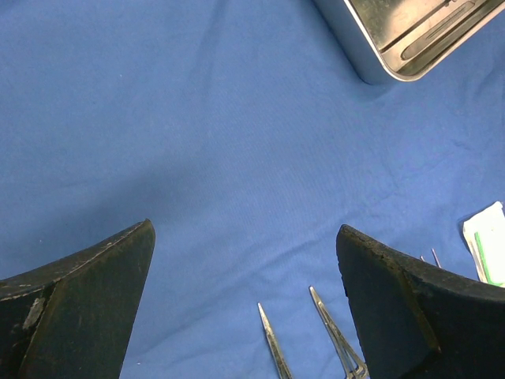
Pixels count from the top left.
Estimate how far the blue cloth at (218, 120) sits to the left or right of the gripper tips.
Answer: Left: 1.0 inches.
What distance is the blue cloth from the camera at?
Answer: 10.8 inches.
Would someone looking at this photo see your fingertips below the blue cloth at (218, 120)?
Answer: Yes.
